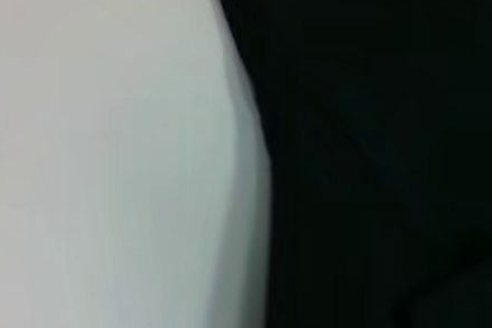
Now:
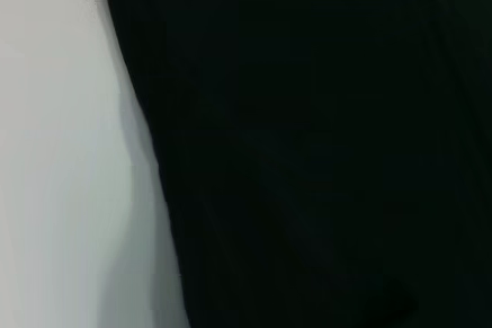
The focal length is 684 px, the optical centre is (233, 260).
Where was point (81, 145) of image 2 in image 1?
[194, 102]
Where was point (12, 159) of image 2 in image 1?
[137, 114]
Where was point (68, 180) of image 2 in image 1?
[184, 133]
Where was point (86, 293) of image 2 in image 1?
[205, 233]
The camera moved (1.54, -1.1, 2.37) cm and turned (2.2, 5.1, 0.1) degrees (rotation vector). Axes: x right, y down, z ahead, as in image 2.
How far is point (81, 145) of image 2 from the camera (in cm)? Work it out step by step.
In image 1: (194, 102)
Lens distortion: small
With the camera's turn undone = (194, 102) rotated by (-2.2, -5.1, -0.1) degrees = (133, 128)
Shift in x = 133 − 81 = 52 px
Pixels from centre = 133 − 233 = -100 px
Depth = (focal length × move right − pixels from centre × move ahead) / shift = (684 × 1.54 − (-100) × 2.37) / 52 = (1053.36 − (-237)) / 52 = 1290.36 / 52 = 24.8 cm
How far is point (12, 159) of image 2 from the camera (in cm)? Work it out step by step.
In image 1: (137, 114)
Lens distortion: small
With the camera's turn undone = (137, 114) rotated by (-2.2, -5.1, -0.1) degrees = (75, 139)
Shift in x = 75 − 12 = 63 px
Pixels from centre = 75 − 233 = -158 px
Depth = (focal length × move right − pixels from centre × move ahead) / shift = (684 × 1.54 − (-158) × 2.37) / 63 = (1053.36 − (-374.46)) / 63 = 1427.82 / 63 = 22.7 cm
